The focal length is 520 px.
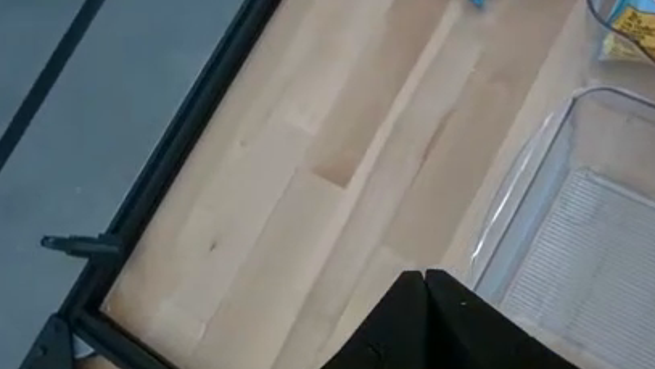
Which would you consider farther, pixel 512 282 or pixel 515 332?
pixel 512 282

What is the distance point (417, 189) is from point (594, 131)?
138 millimetres

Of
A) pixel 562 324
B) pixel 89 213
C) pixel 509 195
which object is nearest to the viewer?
pixel 562 324

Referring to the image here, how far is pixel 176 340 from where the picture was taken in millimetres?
428

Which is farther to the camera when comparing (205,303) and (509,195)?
(205,303)

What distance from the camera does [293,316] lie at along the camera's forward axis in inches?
15.87

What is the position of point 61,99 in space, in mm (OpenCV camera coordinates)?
(-777, -250, 1605)

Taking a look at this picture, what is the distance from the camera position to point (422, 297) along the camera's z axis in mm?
88

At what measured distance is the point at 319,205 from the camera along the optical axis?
0.421m

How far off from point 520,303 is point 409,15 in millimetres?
252

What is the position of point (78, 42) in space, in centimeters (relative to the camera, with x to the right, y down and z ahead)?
(-74.8, -42.7, 164.7)

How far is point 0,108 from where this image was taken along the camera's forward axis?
1671mm

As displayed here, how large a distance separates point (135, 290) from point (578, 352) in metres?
0.350

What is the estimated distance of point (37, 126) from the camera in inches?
63.25

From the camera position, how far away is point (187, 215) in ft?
1.491

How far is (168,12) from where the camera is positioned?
1569 millimetres

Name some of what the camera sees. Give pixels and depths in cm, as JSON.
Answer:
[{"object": "black frame rail", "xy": [158, 171], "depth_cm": 45.3}]

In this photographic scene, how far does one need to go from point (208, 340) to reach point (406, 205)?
19.0 cm
